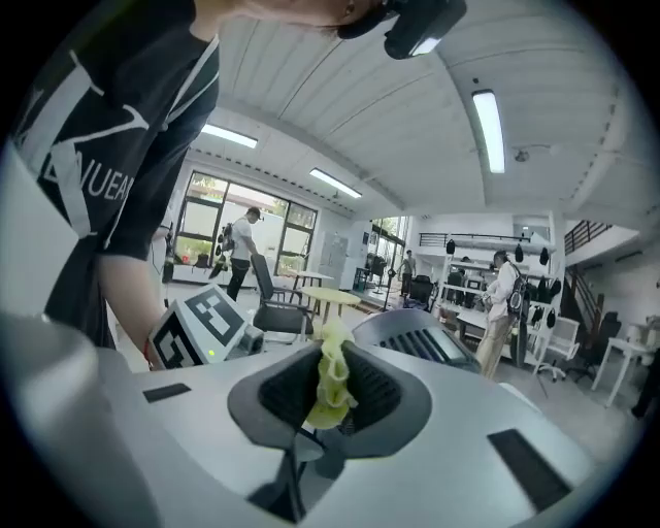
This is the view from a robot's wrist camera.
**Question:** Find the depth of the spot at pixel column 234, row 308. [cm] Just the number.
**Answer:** 14.6

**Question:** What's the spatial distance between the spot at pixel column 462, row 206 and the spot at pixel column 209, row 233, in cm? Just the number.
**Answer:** 568.9

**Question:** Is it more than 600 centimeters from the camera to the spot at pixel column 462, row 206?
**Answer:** Nope.

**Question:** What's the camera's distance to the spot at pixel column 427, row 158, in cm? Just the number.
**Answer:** 190.7

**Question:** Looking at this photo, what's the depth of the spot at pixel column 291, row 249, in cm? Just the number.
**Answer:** 441.5

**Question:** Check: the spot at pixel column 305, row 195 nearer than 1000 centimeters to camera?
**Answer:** Yep.

